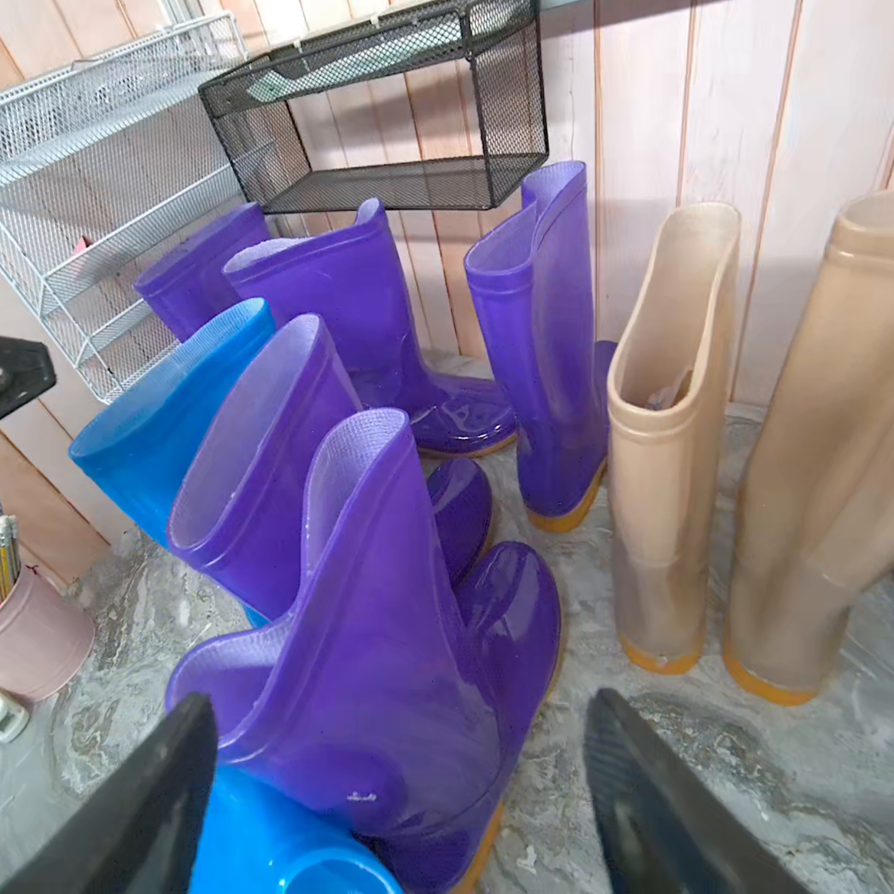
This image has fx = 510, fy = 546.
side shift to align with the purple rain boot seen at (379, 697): 1.1 cm left
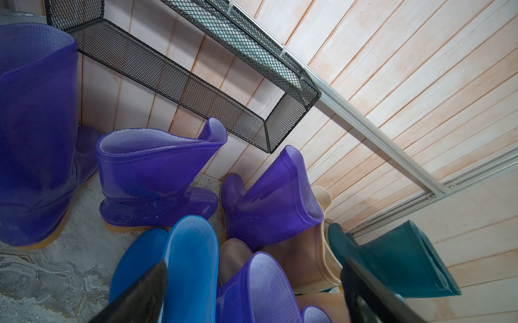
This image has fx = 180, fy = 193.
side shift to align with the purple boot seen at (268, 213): 2.7 cm right
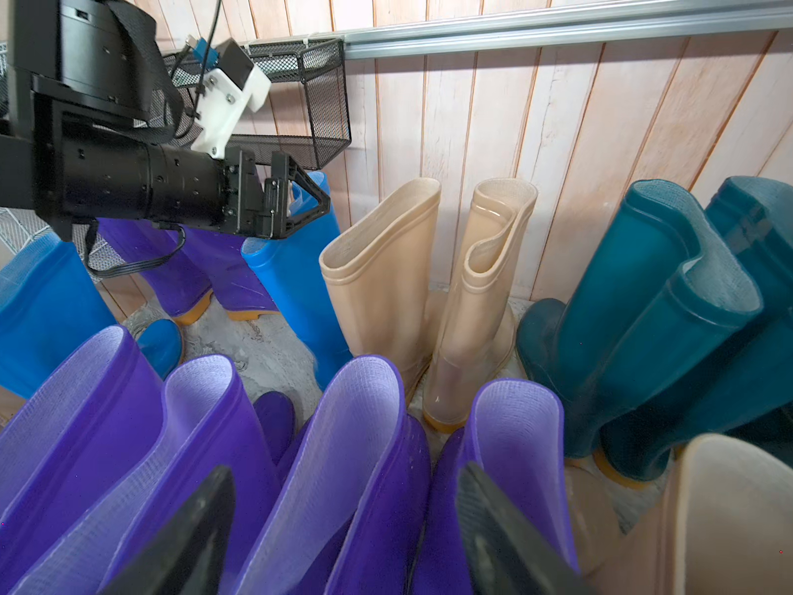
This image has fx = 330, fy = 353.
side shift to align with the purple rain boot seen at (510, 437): 8.3 cm right
